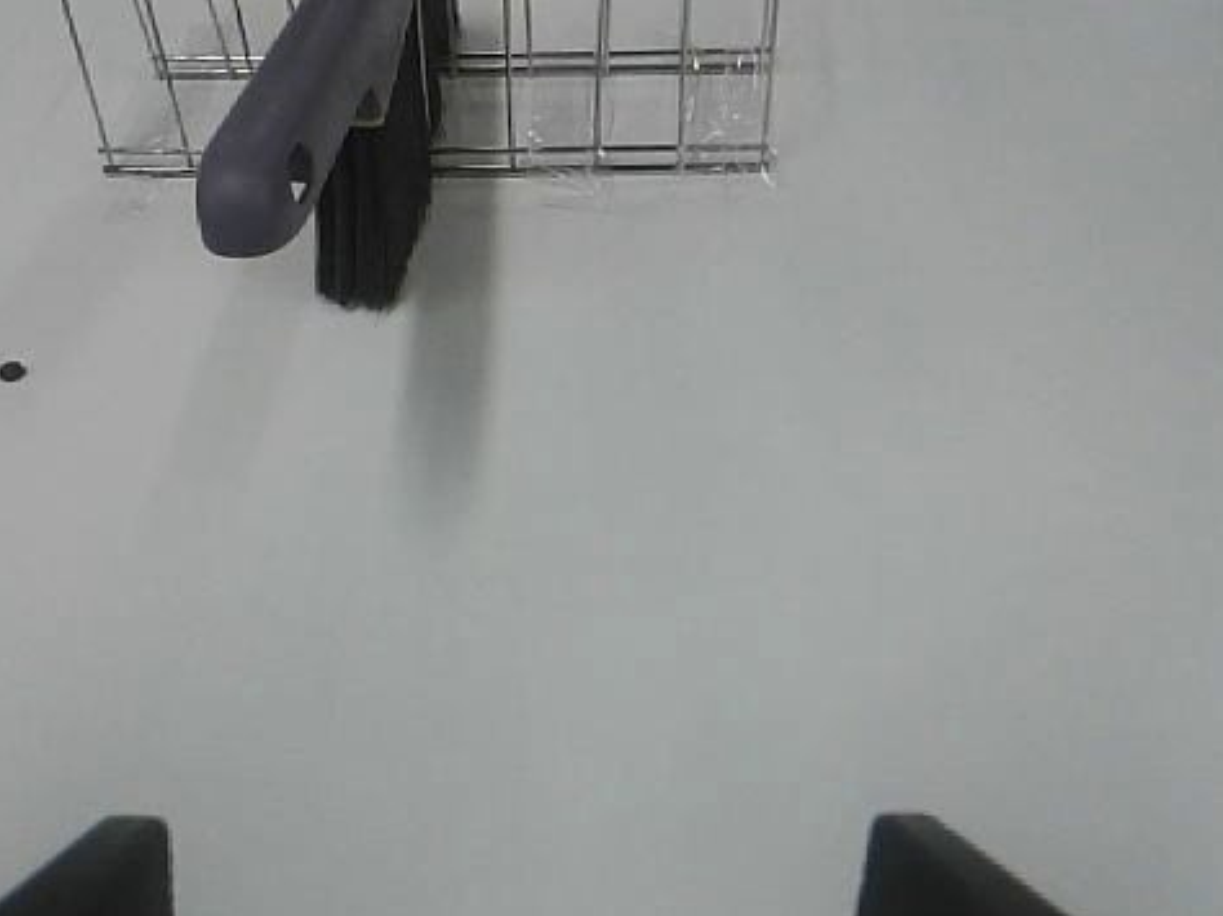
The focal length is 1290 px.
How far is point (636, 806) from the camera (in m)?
0.376
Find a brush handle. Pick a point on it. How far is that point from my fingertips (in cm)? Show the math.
Where the fingertips would meet: at (513, 907), depth ≈ 12.0 cm
Brush handle: at (323, 76), depth ≈ 38.1 cm
Ahead = object depth - fingertip depth = 38.1 - 12.0 = 26.1 cm
Right of the fingertips ≈ -5.5 cm
Down from the fingertips ≈ -17.7 cm
Straight-line distance = √(ahead² + right² + down²) = √(26.1² + (-5.5)² + (-17.7)²) = 32.0 cm
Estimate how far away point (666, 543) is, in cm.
43.7
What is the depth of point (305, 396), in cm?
49.0
